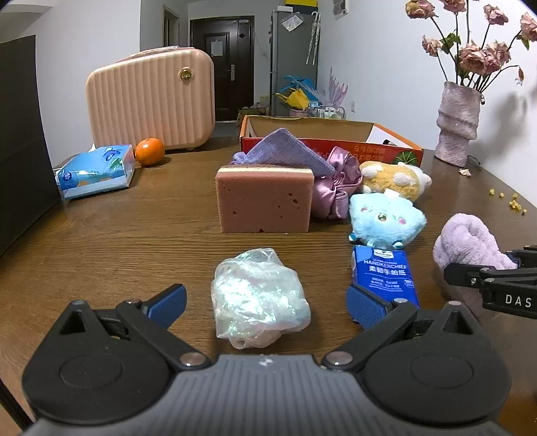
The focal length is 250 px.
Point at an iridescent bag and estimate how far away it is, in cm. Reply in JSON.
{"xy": [260, 298], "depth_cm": 14.3}
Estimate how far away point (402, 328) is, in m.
0.07
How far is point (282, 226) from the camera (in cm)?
28.1
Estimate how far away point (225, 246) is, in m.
0.26
